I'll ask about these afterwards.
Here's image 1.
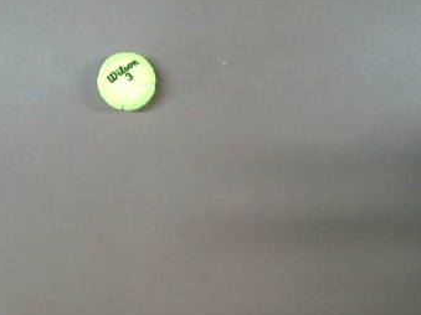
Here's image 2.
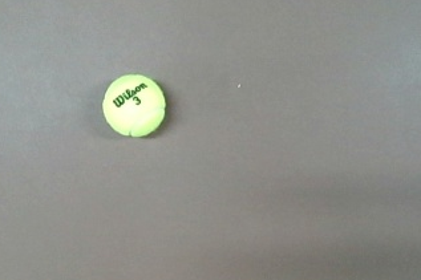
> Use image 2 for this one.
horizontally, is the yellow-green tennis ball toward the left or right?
left
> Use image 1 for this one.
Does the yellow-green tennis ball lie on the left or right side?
left
